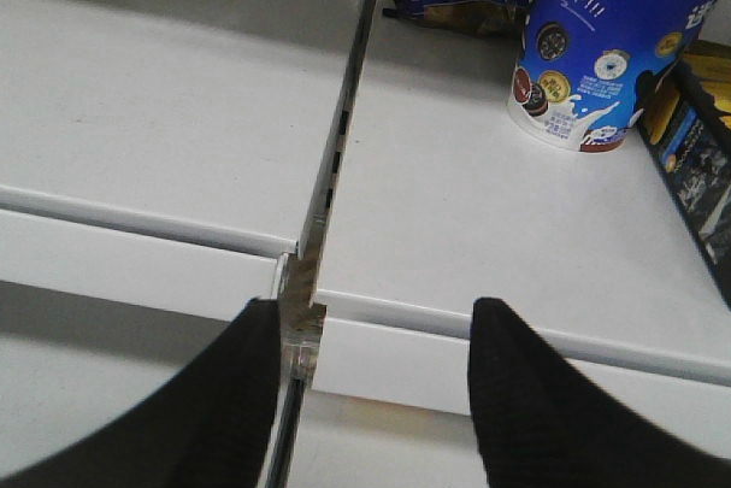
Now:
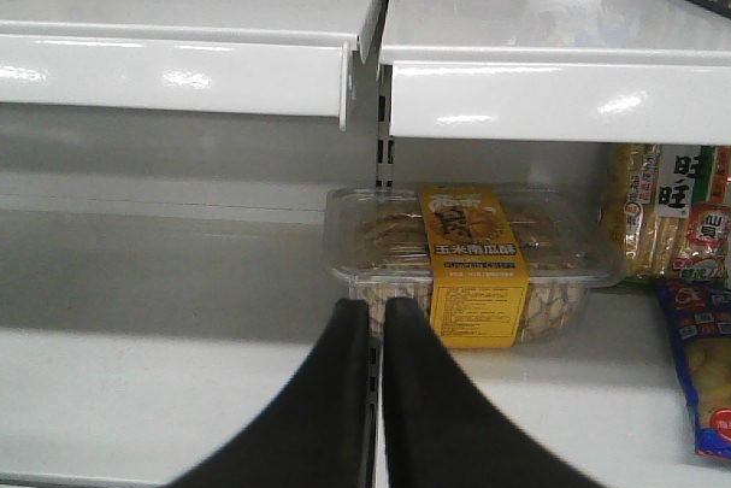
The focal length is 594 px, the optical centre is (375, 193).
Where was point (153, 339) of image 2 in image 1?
[75, 352]
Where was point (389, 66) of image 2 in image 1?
[323, 306]
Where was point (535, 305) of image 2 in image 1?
hidden
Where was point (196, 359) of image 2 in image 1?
[117, 383]
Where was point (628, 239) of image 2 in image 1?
hidden
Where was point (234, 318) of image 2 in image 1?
[162, 334]
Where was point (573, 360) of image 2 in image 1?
hidden
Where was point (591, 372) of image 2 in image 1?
hidden
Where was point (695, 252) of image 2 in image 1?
hidden
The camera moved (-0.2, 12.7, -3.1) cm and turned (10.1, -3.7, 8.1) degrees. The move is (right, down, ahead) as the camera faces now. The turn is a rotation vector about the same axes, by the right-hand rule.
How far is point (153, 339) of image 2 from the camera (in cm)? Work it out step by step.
In image 1: (75, 352)
Lens distortion: small
Corrected for the turn = (75, 352) rotated by (-10.1, 3.7, -8.1) degrees = (136, 505)
Shift in y = 505 - 339 = 166 px
Pixels from centre = 505 - 193 = 312 px
Depth = (focal length * move down - pixels from centre * move ahead) / shift = (594 * 12.7 - 312 * (-3.1)) / 166 = (7543.8 - (-967.2)) / 166 = 8511 / 166 = 51.3 cm
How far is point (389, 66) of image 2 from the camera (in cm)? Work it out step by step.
In image 1: (323, 306)
Lens distortion: small
Corrected for the turn = (323, 306) rotated by (-10.1, 3.7, -8.1) degrees = (385, 423)
Shift in y = 423 - 66 = 357 px
Pixels from centre = 423 - 193 = 230 px
Depth = (focal length * move down - pixels from centre * move ahead) / shift = (594 * 12.7 - 230 * (-3.1)) / 357 = (7543.8 - (-713)) / 357 = 8256.8 / 357 = 23.1 cm
